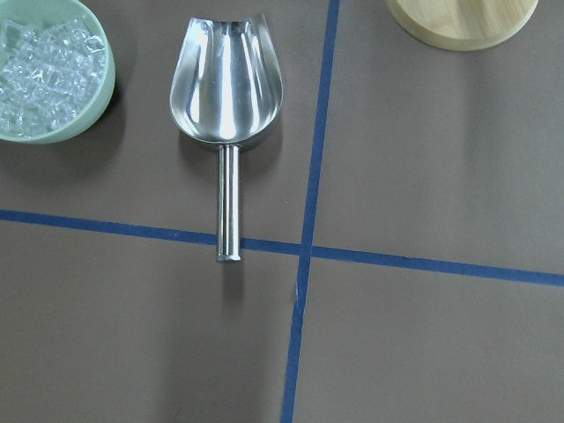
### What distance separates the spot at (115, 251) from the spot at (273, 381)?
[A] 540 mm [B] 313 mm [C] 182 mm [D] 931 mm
[C]

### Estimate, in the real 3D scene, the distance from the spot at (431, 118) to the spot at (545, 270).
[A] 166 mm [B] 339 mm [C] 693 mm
[A]

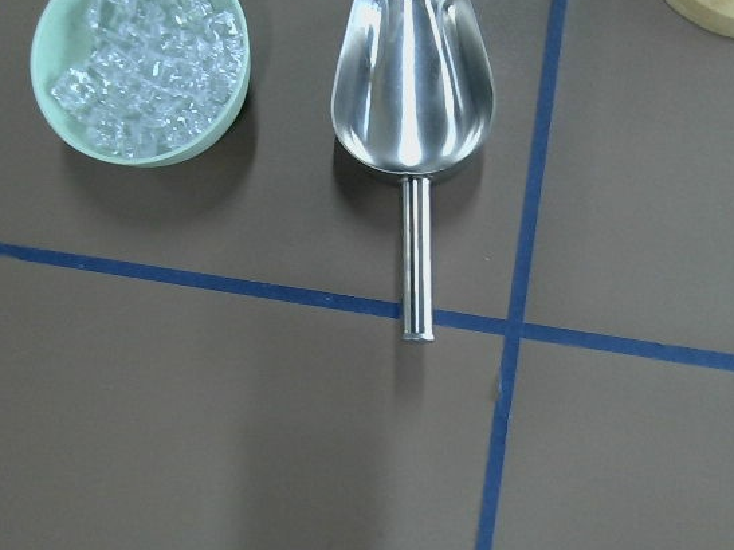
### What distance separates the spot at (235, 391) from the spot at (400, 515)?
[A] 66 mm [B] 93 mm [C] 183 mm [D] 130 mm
[D]

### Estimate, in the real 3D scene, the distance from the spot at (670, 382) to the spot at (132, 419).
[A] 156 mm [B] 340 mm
[B]

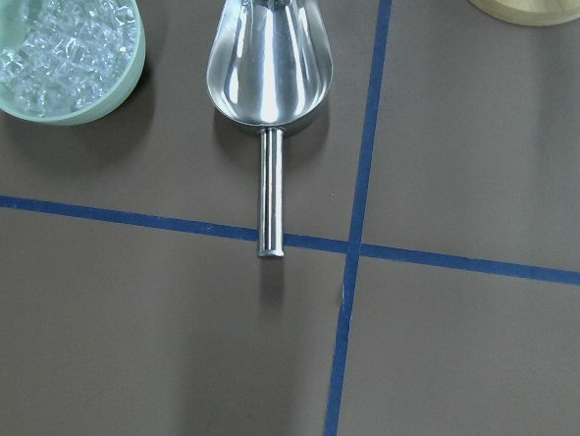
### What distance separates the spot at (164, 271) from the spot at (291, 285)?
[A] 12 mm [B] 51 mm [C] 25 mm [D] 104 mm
[D]

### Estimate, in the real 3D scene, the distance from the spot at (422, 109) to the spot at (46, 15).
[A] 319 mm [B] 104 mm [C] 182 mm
[A]

